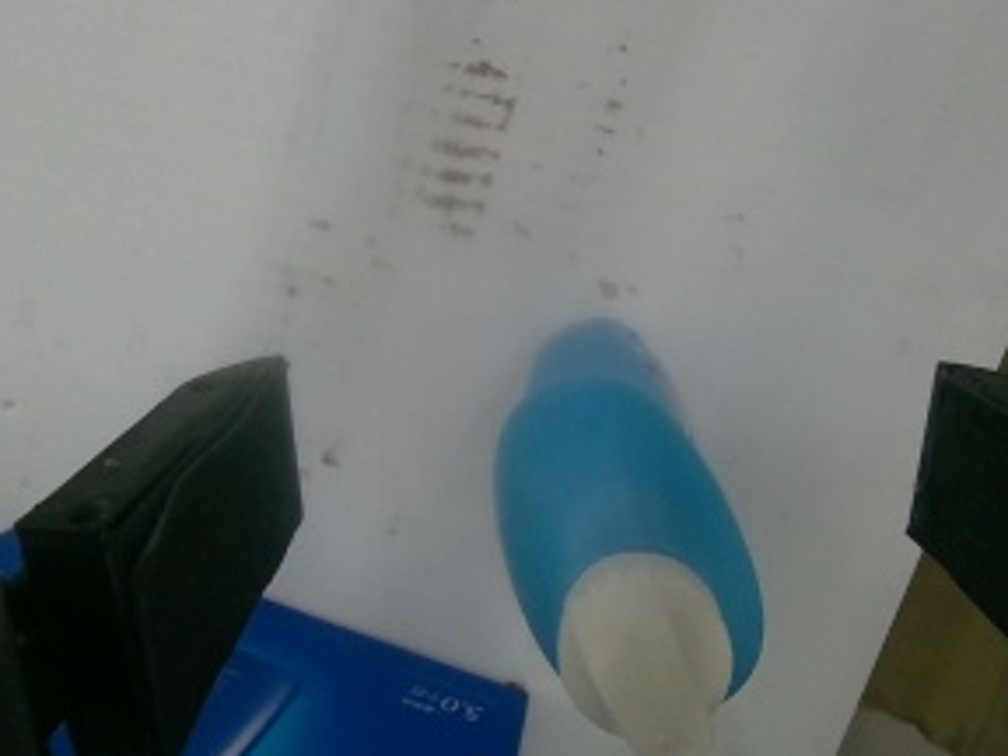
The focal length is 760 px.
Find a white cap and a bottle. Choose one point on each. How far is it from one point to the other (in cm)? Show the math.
White cap: pixel (645, 635), depth ≈ 13.7 cm
Bottle: pixel (624, 544), depth ≈ 15.7 cm
Difference across the image ≈ 1.1 cm
Depth difference = 15.7 - 13.7 = 2.0 cm
Distance = √(difference across the image² + depth difference²) = √(1.1² + 2.0²) = 2.3 cm
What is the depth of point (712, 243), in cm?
31.5
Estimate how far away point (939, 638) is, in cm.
45.8
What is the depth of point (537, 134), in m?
0.315
